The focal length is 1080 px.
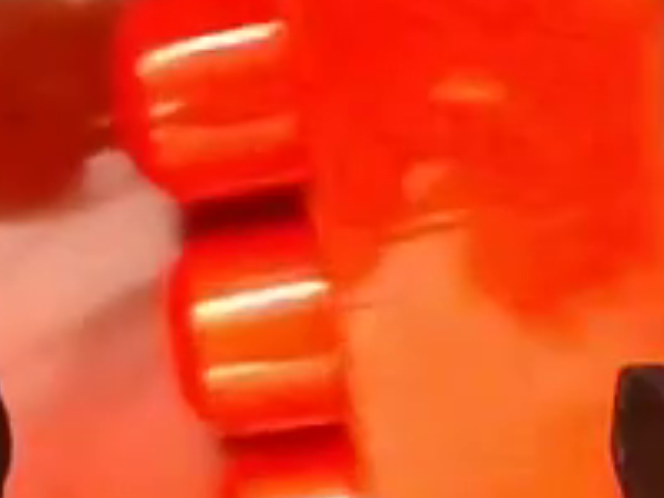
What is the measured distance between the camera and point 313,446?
14.0 centimetres

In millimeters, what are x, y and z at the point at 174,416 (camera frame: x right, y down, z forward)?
(-24, 25, 159)

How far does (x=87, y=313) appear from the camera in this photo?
152 mm

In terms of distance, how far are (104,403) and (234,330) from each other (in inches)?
1.46

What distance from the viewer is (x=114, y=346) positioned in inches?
6.07

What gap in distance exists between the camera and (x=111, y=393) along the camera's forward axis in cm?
15.7

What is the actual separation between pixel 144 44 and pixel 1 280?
4.6 centimetres

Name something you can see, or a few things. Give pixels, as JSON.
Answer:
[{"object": "block", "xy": [433, 257]}]

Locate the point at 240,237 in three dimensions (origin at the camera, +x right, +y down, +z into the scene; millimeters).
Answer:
(-12, -1, 134)

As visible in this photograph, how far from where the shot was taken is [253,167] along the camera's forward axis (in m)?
0.125

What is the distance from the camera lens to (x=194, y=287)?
131 millimetres

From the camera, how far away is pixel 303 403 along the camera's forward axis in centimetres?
13.3

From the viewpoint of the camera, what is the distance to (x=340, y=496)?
0.446ft
